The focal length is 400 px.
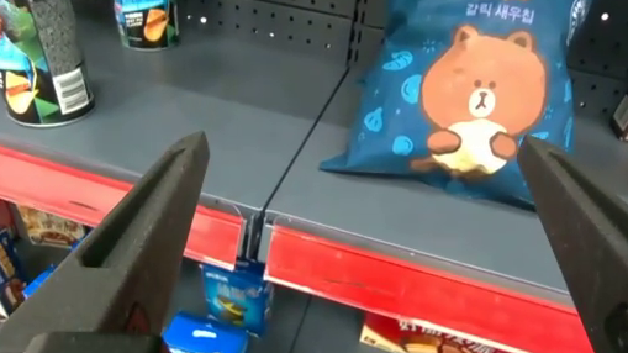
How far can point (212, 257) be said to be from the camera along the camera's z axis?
300mm

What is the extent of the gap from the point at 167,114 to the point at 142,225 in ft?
1.002

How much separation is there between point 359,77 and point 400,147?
0.681 feet

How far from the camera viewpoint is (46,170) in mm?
321

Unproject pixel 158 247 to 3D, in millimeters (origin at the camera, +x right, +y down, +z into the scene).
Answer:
(-34, 16, 93)

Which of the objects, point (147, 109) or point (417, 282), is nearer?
point (417, 282)

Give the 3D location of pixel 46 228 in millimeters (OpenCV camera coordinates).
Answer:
(-444, 86, 704)

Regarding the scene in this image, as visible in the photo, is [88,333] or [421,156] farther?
[421,156]

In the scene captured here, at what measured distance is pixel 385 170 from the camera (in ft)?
1.010

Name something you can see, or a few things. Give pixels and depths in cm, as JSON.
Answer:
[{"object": "red price rail", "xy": [352, 270], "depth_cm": 27.8}, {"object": "blue shrimp chips bag", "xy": [474, 61], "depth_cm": 25.6}]

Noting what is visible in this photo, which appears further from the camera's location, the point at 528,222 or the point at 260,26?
the point at 260,26

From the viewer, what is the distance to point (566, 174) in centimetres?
10.2

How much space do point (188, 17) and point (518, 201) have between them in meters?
0.446

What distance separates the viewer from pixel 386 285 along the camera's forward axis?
0.902 ft

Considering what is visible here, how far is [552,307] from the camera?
10.10 inches

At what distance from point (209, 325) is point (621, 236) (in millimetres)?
502

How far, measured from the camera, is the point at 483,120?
264mm

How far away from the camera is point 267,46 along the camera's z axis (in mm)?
507
